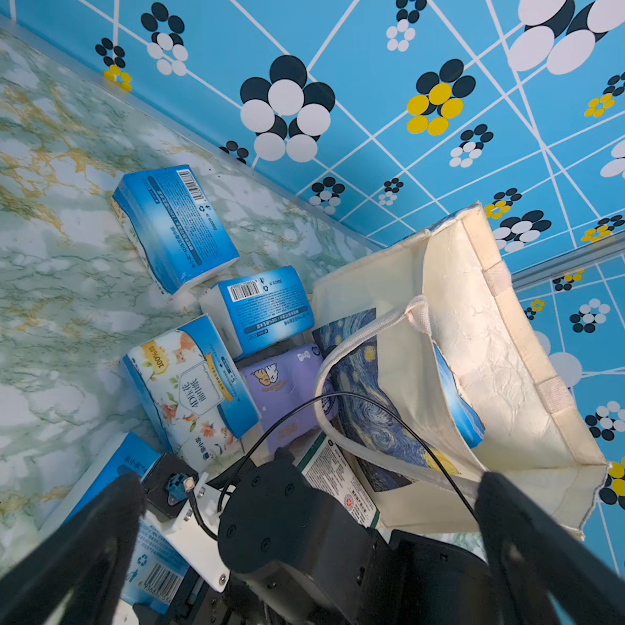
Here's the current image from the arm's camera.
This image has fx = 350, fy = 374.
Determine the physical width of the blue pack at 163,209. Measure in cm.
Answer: 10.3 cm
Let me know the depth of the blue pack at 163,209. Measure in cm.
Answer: 40.9 cm
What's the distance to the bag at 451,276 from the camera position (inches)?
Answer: 18.6 in
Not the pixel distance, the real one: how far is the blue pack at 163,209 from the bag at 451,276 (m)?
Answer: 0.375 m
